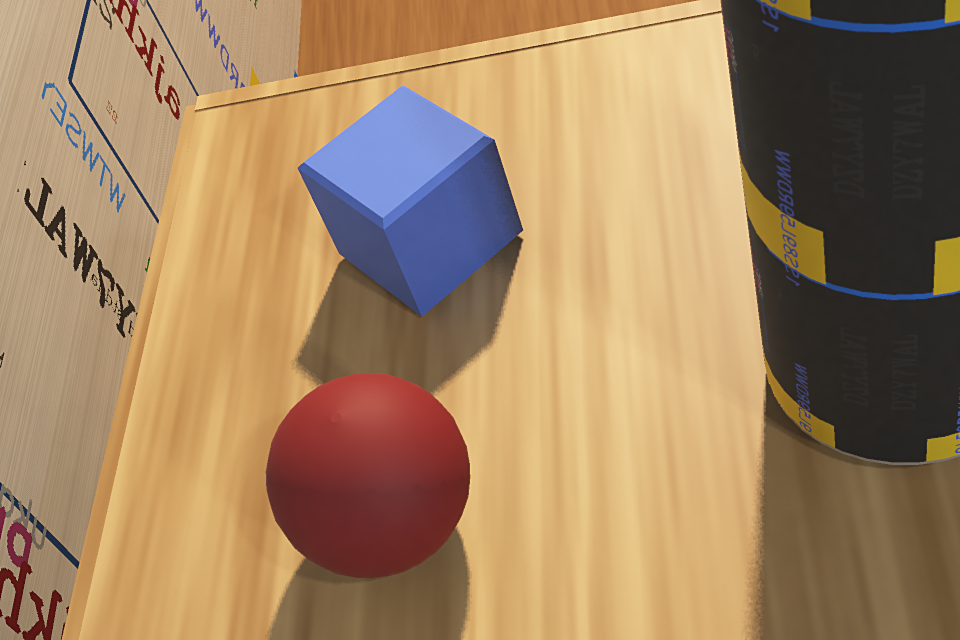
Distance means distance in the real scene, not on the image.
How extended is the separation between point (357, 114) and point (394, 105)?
0.056 m

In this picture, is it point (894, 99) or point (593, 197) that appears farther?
point (593, 197)

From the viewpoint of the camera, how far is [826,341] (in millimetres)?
222

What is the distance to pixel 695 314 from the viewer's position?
0.925 feet

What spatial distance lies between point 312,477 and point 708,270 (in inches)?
4.20

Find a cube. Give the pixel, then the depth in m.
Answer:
[413,198], 0.279 m

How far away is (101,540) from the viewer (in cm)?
28.2

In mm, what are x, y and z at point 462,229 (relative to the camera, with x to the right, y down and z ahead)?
(-4, -21, 293)

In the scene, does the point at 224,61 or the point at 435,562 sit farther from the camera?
the point at 224,61

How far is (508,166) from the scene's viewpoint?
12.83 inches

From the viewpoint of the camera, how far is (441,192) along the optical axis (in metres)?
0.283

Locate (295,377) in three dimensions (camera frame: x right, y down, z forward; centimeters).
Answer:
(-4.3, 1.3, 29.9)

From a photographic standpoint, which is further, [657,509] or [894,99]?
[657,509]

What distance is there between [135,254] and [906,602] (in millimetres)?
480

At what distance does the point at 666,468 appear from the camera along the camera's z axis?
25.9 cm

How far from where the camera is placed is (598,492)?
26.0cm

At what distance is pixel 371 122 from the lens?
0.976 ft

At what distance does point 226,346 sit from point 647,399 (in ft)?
0.344
